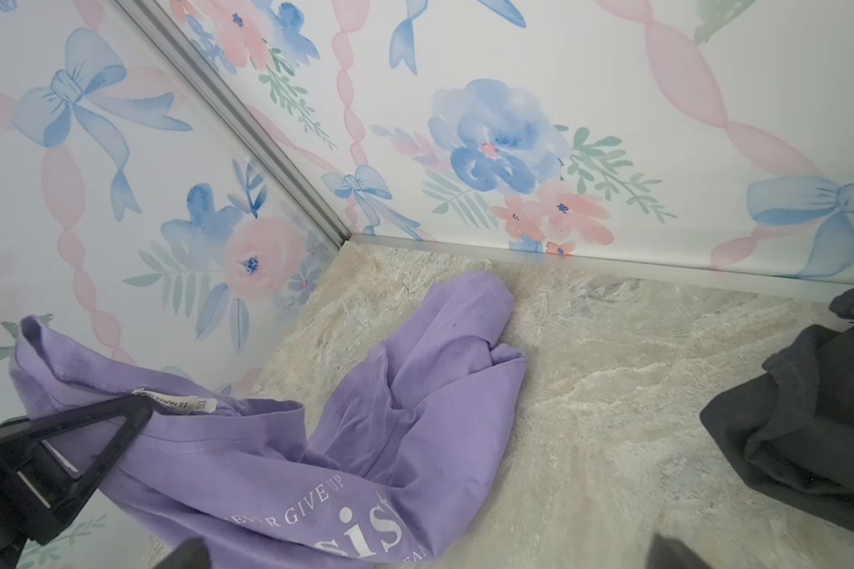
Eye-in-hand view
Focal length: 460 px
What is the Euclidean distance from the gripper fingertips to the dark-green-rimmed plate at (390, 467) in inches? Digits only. No dark-green-rimmed plate visible
Point to any cloth. (413, 402)
